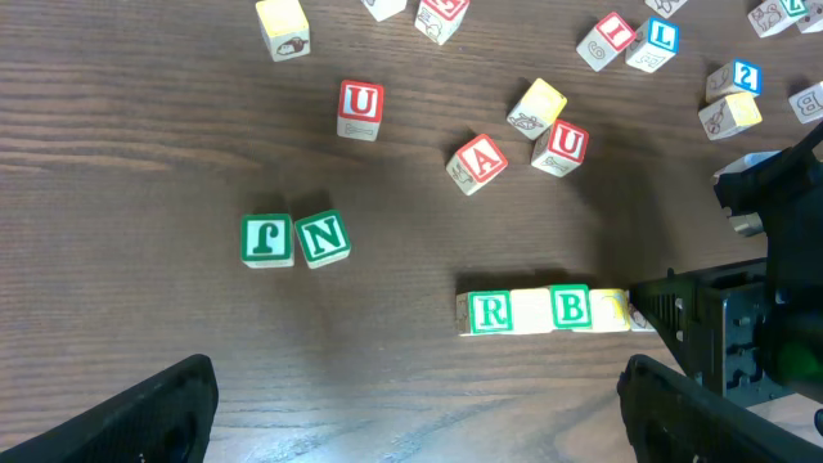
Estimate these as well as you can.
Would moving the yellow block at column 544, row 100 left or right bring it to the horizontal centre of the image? left
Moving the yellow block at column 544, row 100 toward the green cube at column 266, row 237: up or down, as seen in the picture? down
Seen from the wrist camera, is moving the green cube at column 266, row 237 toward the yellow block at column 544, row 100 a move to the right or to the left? right
